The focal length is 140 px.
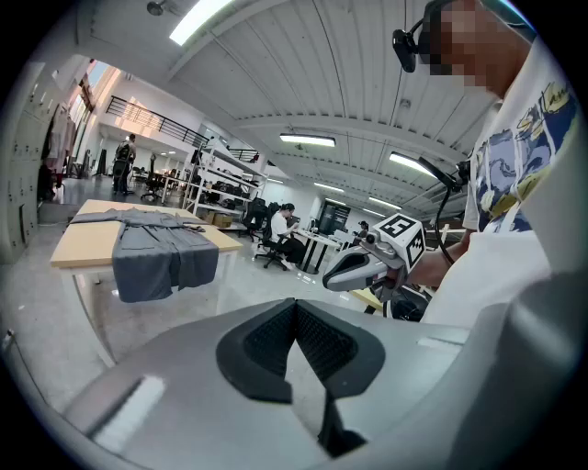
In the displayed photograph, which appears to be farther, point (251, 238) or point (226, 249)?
point (251, 238)

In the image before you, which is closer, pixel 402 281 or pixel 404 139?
pixel 402 281

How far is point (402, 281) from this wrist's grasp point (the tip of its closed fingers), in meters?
0.21

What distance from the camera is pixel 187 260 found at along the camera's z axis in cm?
58.4

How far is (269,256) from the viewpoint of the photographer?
2649 mm

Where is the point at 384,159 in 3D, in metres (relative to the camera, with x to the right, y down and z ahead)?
(2.050, -1.643, 2.522)

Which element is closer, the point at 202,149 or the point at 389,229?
the point at 389,229

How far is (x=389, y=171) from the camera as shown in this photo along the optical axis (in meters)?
2.93

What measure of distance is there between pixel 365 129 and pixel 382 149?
0.81 m

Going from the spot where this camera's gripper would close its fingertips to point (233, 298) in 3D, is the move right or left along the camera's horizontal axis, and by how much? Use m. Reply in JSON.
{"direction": "left", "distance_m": 0.664}

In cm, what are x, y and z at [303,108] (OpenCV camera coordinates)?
(20.4, -215.5, 191.3)

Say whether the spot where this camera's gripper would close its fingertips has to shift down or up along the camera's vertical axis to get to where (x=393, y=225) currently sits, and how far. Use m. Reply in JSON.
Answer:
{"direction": "up", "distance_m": 0.068}

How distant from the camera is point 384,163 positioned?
269.9 centimetres

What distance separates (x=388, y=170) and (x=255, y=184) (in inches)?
143.17

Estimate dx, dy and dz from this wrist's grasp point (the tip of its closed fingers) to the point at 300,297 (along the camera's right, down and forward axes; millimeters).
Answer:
(122, 880, 1778)

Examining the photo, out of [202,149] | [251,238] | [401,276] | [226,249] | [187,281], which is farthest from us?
[251,238]

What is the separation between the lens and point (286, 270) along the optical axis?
8.513 feet

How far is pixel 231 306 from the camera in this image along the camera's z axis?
4.287ft

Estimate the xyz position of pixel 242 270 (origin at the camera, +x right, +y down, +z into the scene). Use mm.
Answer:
(-780, 584, 2069)

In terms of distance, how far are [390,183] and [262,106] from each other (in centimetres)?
364.2

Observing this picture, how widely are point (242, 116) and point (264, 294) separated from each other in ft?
12.32

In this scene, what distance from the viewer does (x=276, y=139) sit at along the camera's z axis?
11.365 feet

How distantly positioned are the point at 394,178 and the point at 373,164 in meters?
0.81

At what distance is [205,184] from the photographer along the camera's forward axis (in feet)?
8.31

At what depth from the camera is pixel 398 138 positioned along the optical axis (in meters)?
1.53

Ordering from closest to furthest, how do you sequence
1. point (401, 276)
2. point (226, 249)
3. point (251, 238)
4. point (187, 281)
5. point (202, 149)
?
1. point (401, 276)
2. point (187, 281)
3. point (226, 249)
4. point (202, 149)
5. point (251, 238)

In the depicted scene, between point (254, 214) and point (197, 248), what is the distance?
9.538 ft
